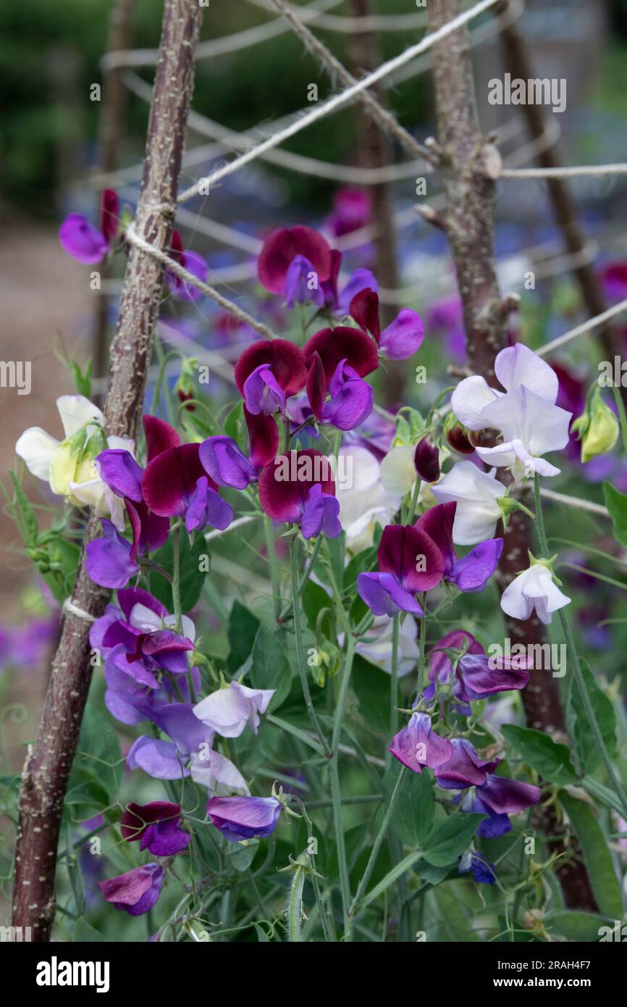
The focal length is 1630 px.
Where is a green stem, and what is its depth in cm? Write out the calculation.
Pixel: (302, 652)
Opposite edges: (290, 539), (328, 756)
Size in the image = √((328 - 290)² + (756 - 539)²) = 220 px
Real size ≈ 8.5 cm
Depth = focal length · real size / size in the image = 1630 · 8.5 / 220 = 63.0 cm
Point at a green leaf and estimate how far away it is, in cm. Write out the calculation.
Pixel: (583, 724)
Opposite edges: (585, 661), (594, 771)
Size in the image = √((594 - 585)² + (771 - 661)²) = 110 px
Real size ≈ 4.8 cm
Depth = focal length · real size / size in the image = 1630 · 4.8 / 110 = 71.1 cm
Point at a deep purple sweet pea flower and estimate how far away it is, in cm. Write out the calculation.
Pixel: (184, 490)
Opposite edges: (152, 459), (224, 528)
Size in the image = √((224 - 152)² + (528 - 459)²) = 100 px
Real size ≈ 3.8 cm
Depth = focal length · real size / size in the image = 1630 · 3.8 / 100 = 61.9 cm
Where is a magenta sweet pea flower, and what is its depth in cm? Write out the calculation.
Pixel: (402, 571)
Opposite edges: (376, 614), (423, 531)
Size in the image = √((423 - 376)² + (614 - 531)²) = 95 px
Real size ≈ 3.6 cm
Depth = focal length · real size / size in the image = 1630 · 3.6 / 95 = 61.8 cm
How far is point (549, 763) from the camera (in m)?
0.687
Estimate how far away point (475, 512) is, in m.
0.625
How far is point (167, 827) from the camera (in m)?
0.647
